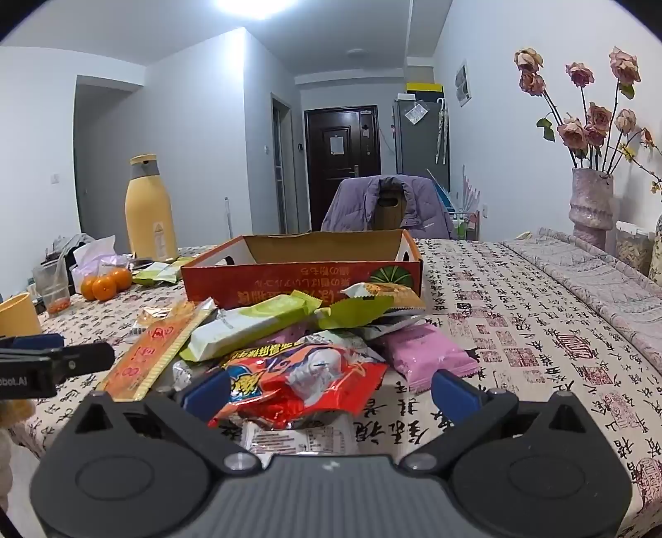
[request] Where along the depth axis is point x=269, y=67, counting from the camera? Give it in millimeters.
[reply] ~2947 mm
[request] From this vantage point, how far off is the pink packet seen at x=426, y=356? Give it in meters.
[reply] ~0.255 m
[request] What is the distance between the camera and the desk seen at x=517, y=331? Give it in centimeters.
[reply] ~31.8 cm
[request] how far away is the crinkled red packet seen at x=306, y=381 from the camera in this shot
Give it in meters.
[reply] ~0.194 m
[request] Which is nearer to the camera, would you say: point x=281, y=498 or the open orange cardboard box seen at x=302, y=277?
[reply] point x=281, y=498
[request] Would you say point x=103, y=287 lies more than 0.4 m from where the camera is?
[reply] yes
